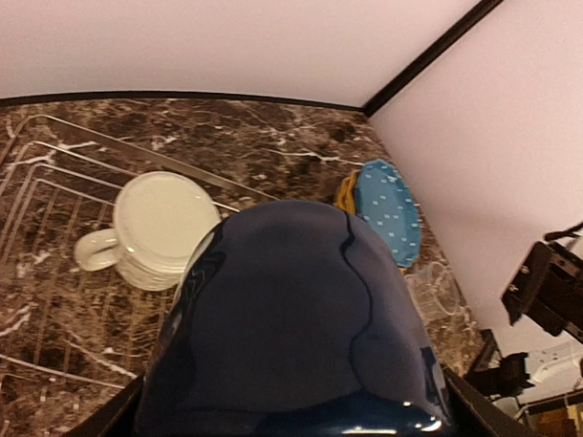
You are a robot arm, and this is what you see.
excess range of the surface at 441,360 relative to the surface at 100,361: 32 centimetres.
excess range of the surface at 464,322 relative to the surface at 76,399: 48 centimetres.
excess range of the surface at 118,24 relative to the surface at 71,409: 12 centimetres.
